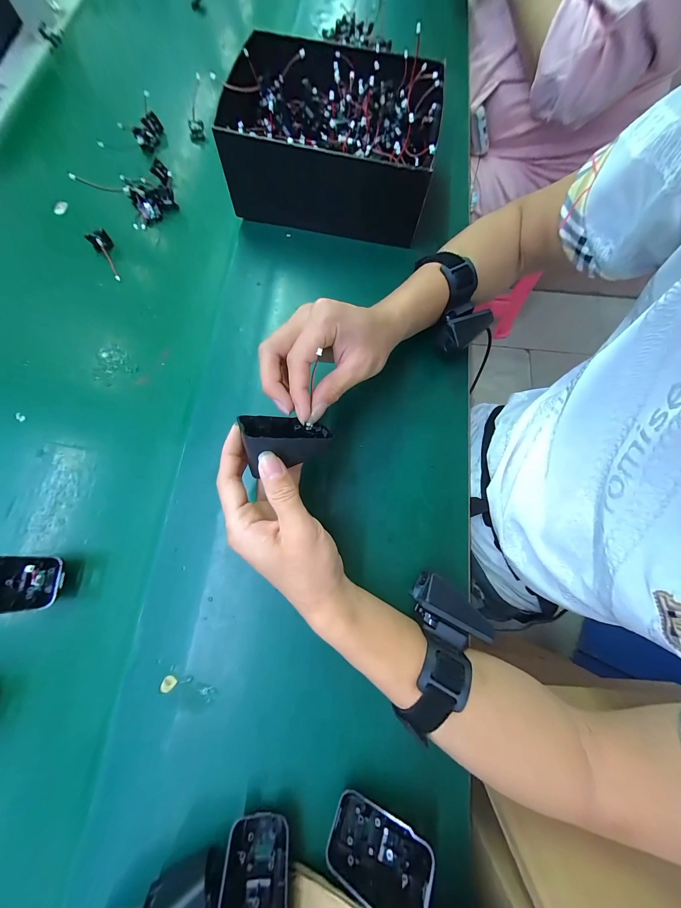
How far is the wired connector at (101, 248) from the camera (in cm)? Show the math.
Opposite edges: (86, 233), (120, 280)
Actual size: about 7.3 cm
Size in the image = sqrt((120 - 86)^2 + (280 - 233)^2) = 58 px
Focal length: about 290 px
Depth = focal length * actual size / size in the image = 290 * 7.3 / 58 = 36.5 cm
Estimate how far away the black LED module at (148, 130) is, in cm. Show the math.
Opposite edges: (160, 121), (138, 146)
Actual size: about 4.8 cm
Size in the image = sqrt((160 - 138)^2 + (146 - 121)^2) = 33 px
Depth = focal length * actual size / size in the image = 290 * 4.8 / 33 = 42.2 cm
